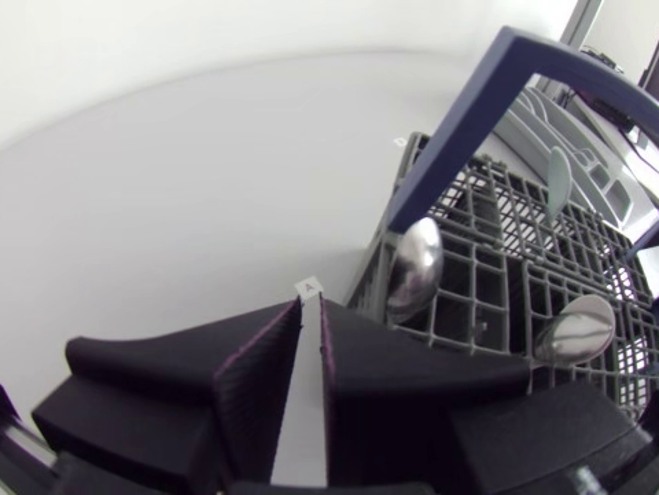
Q1. How long would a straight line from the spot at (460,14) to the spot at (236,233) be (cm)? Round it.
A1. 80 centimetres

Q2. What's farther from the viewpoint: the spot at (136,118) or the spot at (460,14)?
A2. the spot at (460,14)

Q3. Give an estimate of the distance between the spot at (238,204) and the spot at (217,87). Give it in cm. Round it.
A3. 23 centimetres

